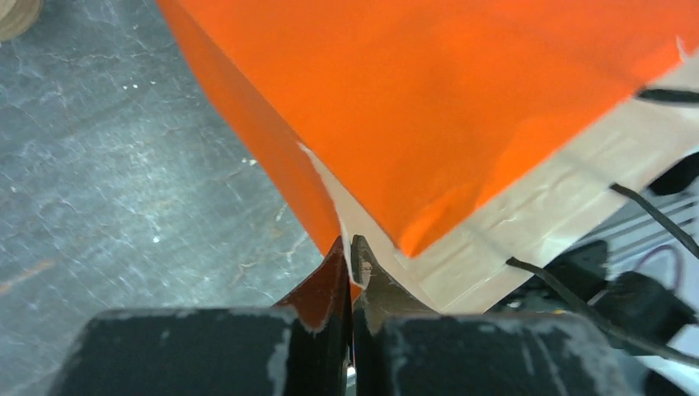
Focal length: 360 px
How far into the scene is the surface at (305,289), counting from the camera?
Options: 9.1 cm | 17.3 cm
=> 9.1 cm
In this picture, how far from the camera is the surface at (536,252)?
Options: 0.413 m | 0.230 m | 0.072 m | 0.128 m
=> 0.413 m
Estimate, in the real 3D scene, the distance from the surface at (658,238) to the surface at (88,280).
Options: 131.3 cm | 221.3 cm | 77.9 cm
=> 77.9 cm
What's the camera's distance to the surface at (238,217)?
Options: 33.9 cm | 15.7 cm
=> 33.9 cm
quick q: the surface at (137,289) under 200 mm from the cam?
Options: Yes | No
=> No
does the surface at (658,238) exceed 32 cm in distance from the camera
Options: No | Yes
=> Yes
